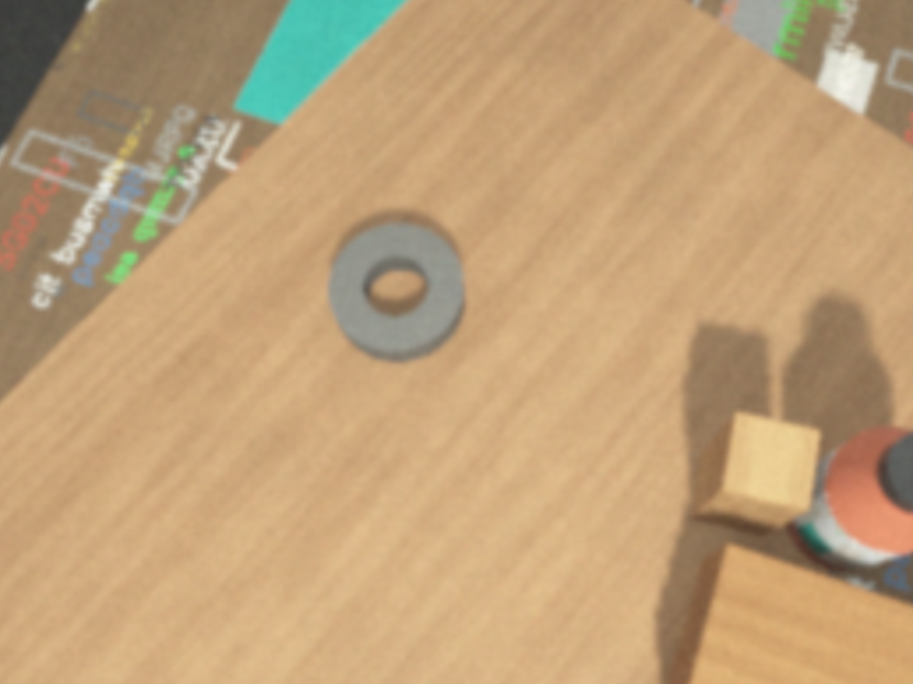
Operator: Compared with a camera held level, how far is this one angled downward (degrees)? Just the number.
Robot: 71
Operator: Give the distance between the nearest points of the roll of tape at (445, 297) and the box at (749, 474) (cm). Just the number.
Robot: 13.4
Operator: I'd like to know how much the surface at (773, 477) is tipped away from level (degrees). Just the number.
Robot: 1
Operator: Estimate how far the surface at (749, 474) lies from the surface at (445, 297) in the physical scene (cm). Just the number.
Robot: 17.2
